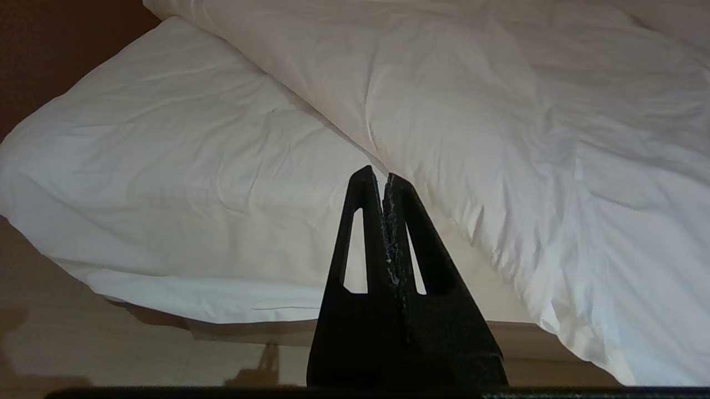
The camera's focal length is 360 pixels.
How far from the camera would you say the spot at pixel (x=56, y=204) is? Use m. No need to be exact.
About 0.52 m from the camera.
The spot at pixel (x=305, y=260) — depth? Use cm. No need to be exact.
Close to 55 cm.
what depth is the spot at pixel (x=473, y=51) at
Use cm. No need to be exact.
Its depth is about 60 cm.
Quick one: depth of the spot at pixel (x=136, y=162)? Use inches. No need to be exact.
It's about 20 in away.
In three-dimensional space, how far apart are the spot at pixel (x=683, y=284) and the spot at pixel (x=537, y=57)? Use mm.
I get 496 mm.
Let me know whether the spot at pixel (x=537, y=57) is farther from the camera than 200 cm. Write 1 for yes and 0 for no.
0
